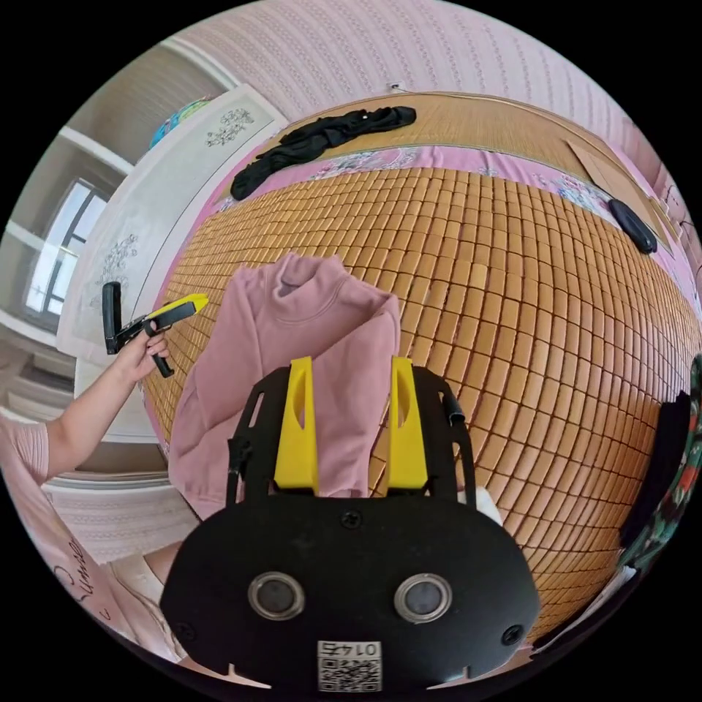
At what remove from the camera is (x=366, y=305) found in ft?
0.91

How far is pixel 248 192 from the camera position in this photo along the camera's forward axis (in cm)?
60.4

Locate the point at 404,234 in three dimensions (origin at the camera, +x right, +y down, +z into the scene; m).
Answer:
(0.089, -0.214, 0.312)

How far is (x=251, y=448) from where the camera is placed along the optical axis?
0.223 feet

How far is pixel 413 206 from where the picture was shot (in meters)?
0.32

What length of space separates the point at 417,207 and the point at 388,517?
43.6 cm

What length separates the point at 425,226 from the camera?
11.81 inches

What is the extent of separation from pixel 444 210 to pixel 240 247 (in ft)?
1.84

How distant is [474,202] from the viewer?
27.1 cm

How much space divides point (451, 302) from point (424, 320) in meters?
0.05

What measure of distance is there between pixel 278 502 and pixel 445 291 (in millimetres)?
305

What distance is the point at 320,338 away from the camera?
290mm

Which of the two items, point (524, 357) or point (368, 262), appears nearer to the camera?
point (524, 357)

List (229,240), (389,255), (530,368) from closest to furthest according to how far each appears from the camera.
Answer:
(530,368)
(389,255)
(229,240)

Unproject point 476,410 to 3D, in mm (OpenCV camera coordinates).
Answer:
(155, 67, 224)

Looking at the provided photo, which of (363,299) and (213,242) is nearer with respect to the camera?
(363,299)

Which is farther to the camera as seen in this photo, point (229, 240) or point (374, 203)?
point (229, 240)

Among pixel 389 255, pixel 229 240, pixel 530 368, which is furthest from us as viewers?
pixel 229 240

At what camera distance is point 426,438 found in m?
0.07

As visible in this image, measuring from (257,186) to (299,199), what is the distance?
0.37 m

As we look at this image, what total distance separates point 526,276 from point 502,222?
4.40 inches

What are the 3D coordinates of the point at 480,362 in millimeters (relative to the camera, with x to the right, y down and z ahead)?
(166, 7, 235)

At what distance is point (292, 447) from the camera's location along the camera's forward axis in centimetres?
6.9
